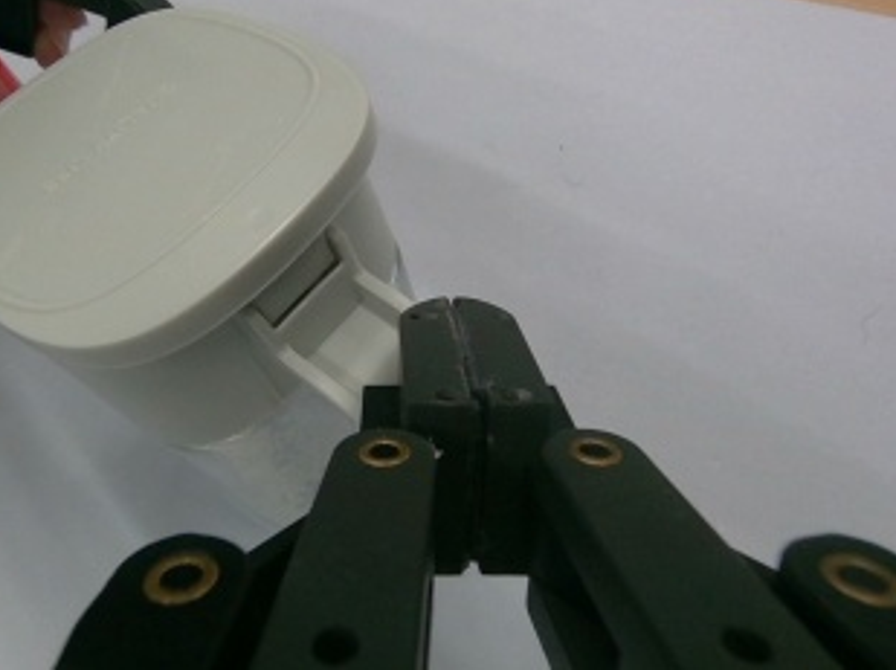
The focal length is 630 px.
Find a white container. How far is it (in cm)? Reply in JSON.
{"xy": [152, 224], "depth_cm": 10.5}
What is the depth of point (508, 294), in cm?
21.7
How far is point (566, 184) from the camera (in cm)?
23.9
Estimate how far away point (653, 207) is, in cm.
22.3
